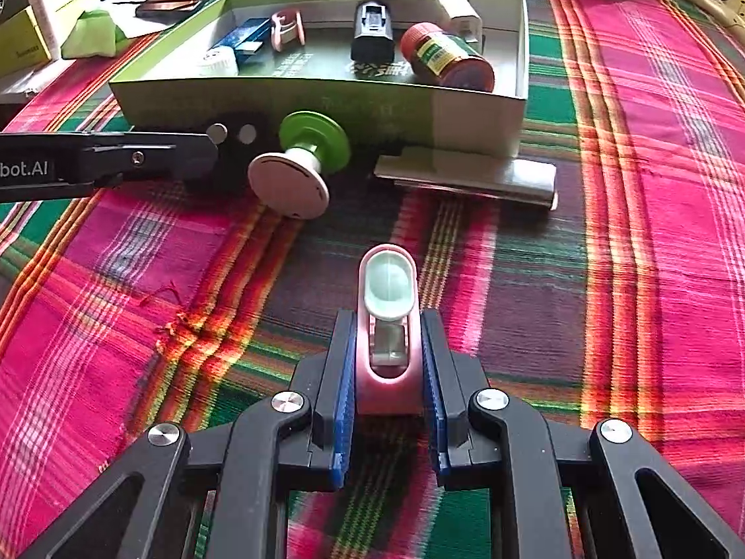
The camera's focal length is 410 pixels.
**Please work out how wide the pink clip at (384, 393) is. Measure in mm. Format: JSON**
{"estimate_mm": 17}

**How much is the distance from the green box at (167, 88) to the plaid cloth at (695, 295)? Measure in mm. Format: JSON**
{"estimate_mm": 272}

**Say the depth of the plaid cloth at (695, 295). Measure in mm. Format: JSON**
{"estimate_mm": 122}

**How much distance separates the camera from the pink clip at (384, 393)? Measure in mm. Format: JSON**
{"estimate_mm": 101}

